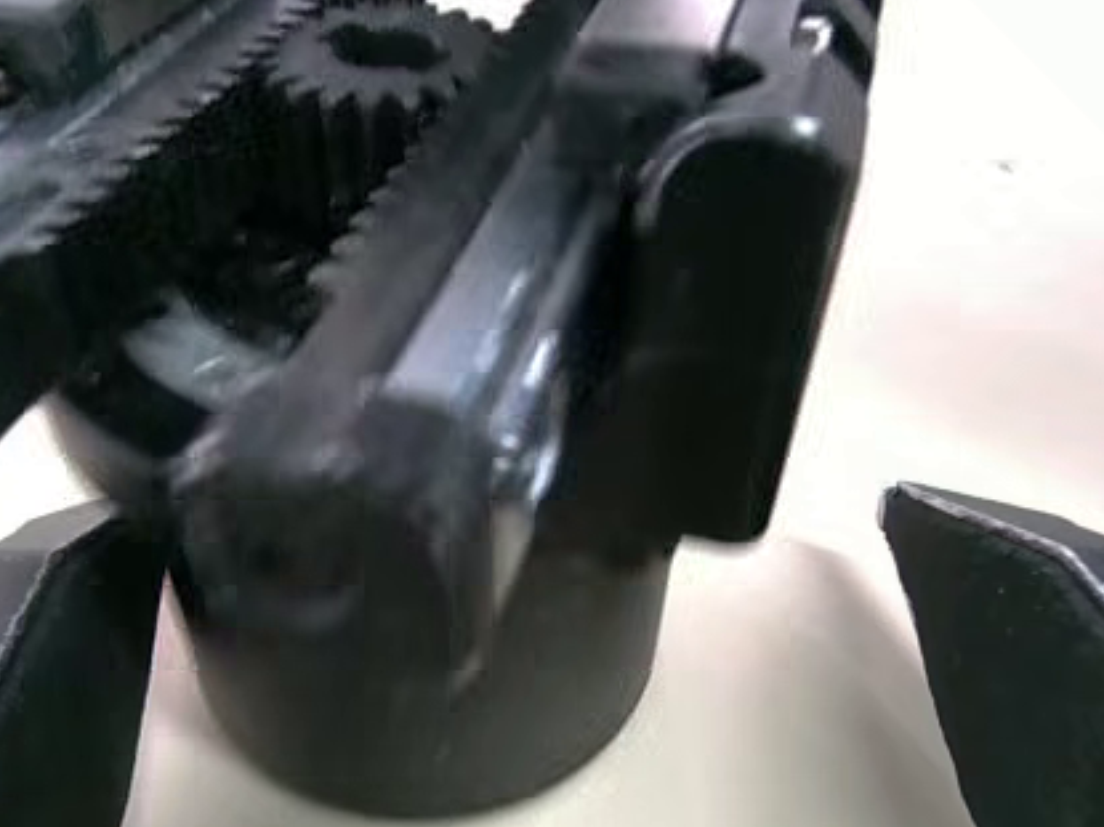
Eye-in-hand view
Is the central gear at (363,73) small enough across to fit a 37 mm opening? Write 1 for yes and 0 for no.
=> 1
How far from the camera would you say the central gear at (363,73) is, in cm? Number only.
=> 7.1
